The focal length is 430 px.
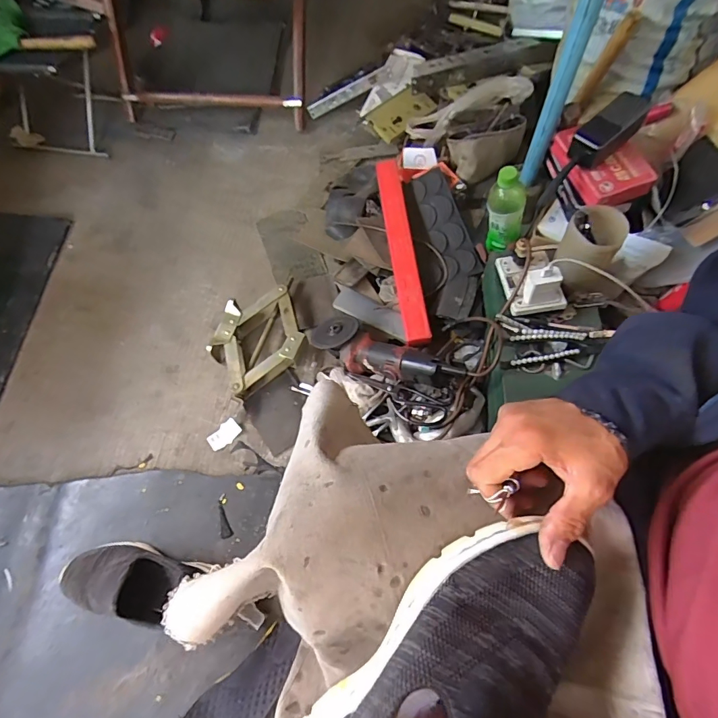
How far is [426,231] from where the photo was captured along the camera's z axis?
2.747 ft

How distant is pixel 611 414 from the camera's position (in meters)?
0.31

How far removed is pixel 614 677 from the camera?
12.07 inches

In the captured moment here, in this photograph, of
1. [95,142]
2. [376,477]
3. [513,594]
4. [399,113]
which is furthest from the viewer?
[95,142]

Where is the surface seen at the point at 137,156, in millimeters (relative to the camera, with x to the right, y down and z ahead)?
(-521, -476, 1022)

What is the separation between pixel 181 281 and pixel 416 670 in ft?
2.83

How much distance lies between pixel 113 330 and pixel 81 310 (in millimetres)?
76

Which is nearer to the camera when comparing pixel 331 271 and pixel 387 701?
pixel 387 701

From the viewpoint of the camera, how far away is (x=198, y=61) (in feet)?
3.67

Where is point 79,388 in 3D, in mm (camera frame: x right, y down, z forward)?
(-543, 57, 845)

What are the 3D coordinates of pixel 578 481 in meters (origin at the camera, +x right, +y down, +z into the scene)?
(0.151, 0.084, 0.299)

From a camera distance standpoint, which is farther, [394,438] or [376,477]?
[394,438]

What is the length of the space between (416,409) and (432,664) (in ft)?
1.61

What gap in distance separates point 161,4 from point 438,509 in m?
1.24

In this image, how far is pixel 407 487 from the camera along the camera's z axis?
343 millimetres

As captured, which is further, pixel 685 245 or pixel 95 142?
pixel 95 142

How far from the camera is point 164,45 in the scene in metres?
1.07

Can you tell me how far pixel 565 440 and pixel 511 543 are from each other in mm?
82

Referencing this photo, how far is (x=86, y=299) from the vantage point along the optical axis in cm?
89.2

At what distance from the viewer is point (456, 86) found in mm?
850

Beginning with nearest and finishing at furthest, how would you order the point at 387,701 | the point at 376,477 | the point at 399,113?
1. the point at 387,701
2. the point at 376,477
3. the point at 399,113

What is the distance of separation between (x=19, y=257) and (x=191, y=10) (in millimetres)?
682

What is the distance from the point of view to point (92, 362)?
2.837 ft
